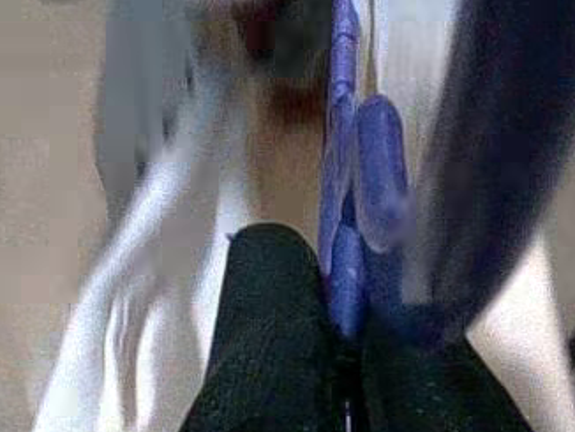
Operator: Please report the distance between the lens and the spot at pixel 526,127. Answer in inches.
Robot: About 2.8 in from the camera.
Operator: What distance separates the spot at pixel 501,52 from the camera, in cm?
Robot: Approximately 6.6 cm.
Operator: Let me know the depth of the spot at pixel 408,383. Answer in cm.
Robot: The spot at pixel 408,383 sits about 6.9 cm away.
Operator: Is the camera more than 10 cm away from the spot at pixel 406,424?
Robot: nope
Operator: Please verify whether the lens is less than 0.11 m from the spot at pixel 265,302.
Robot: yep
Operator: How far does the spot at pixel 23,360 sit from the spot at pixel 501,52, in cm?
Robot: I get 87.7 cm.
